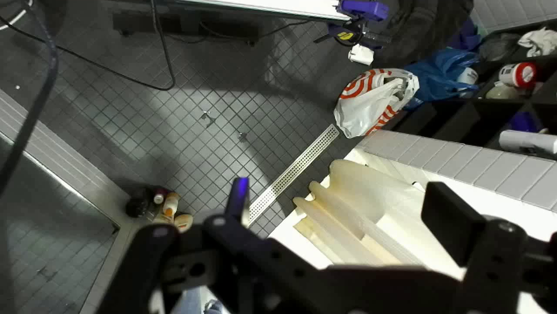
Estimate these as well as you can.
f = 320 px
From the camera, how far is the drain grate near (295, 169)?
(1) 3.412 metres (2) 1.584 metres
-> (2)
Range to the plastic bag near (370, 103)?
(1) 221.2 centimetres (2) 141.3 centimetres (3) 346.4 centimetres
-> (2)
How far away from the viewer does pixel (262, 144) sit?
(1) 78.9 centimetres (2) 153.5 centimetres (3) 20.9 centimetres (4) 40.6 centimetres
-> (2)
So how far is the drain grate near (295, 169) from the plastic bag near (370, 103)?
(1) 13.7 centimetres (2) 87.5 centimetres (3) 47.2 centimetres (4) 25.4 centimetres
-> (3)
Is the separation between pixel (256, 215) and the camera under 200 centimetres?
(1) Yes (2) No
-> (1)
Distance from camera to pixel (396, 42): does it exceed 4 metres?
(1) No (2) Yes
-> (1)
